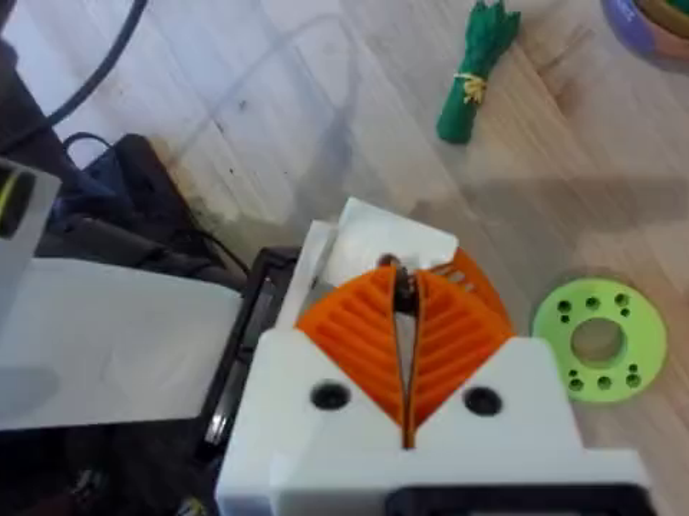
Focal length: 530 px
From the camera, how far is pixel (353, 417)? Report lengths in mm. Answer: Roughly 123 millimetres
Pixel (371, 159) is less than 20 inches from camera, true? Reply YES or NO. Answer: YES
